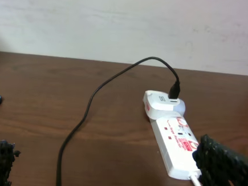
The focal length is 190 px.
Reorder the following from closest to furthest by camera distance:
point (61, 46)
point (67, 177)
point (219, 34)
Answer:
point (67, 177) → point (61, 46) → point (219, 34)

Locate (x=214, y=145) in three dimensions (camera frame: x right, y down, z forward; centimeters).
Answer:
(4.0, 2.3, 8.8)

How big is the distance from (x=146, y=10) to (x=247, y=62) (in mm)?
397

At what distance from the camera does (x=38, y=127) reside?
1.047 feet

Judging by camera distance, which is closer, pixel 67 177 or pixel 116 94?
pixel 67 177

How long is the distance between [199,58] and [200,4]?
17.1 cm

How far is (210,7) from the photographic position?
0.565 m

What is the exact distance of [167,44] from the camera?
611 millimetres

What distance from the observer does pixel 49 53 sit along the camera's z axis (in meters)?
0.585

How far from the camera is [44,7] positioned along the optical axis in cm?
50.6

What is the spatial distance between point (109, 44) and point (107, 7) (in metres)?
0.111

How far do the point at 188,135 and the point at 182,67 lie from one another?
1.262ft

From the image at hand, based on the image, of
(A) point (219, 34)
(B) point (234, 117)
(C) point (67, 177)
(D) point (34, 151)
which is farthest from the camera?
(A) point (219, 34)

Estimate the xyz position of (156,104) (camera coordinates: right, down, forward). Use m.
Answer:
(0.058, 0.021, 0.347)

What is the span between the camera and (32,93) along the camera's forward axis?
1.319ft

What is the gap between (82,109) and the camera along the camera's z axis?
1.258 feet

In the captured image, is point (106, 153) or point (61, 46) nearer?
point (106, 153)

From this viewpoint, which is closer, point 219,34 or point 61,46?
point 61,46

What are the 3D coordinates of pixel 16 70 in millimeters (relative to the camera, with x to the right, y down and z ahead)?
(-298, -63, 479)

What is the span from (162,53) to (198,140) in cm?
34.5

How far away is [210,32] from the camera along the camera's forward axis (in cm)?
60.7

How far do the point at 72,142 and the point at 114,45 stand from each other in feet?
1.235

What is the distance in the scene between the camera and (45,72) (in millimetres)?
494
